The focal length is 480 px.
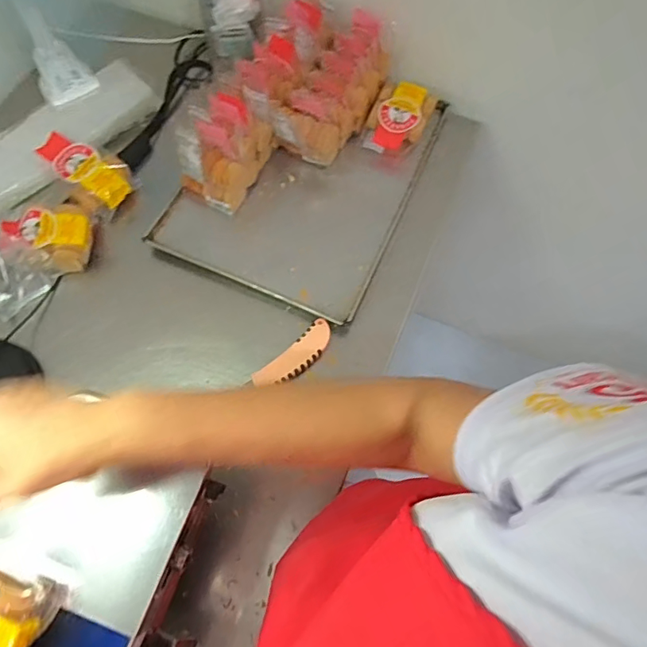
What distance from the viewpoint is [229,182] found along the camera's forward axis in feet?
2.156

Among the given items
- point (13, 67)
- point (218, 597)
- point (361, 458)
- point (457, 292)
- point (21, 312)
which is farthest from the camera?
point (457, 292)

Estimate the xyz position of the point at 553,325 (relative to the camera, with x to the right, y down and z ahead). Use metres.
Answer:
(0.621, 0.005, 1.293)

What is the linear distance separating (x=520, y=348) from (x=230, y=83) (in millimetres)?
1088

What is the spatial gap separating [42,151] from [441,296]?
105.0 cm

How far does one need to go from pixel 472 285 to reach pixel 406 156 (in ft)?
2.278

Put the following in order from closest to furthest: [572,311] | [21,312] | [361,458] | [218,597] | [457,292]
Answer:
[361,458] < [218,597] < [21,312] < [572,311] < [457,292]

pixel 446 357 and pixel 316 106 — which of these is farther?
pixel 446 357

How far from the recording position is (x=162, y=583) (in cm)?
39.3

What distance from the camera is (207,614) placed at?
1.703 ft

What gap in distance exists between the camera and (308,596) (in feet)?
1.012

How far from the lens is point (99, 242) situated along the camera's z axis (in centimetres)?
70.0

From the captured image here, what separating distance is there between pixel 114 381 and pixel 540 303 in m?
1.093

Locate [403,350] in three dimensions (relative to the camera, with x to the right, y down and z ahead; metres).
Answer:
(0.250, 0.083, 1.497)

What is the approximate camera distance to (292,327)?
2.149 ft

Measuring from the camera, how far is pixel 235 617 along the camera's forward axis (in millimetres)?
518

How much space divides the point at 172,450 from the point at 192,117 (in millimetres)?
469

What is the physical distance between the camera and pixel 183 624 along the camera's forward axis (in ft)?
1.679

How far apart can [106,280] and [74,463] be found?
0.429 metres

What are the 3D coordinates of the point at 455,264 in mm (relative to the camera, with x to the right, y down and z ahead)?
(367, -164, 1326)

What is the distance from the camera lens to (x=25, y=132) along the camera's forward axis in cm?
72.4

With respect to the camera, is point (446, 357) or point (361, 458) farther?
point (446, 357)
